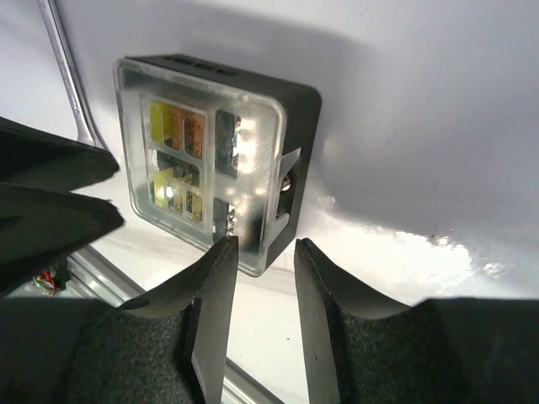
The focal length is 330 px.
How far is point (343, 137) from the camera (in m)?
0.147
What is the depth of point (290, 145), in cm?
12.9
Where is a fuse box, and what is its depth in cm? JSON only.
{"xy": [210, 160], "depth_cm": 14.3}
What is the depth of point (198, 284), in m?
0.088
